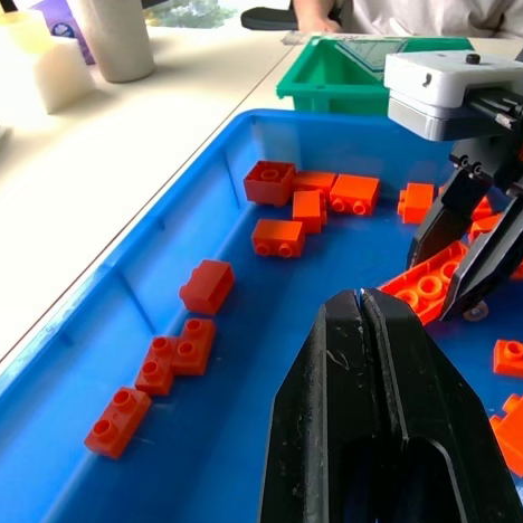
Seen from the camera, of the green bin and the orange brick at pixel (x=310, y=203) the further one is the green bin.
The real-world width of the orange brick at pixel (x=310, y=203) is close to 2 cm.
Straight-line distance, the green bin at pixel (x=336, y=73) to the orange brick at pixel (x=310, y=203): 17 cm.
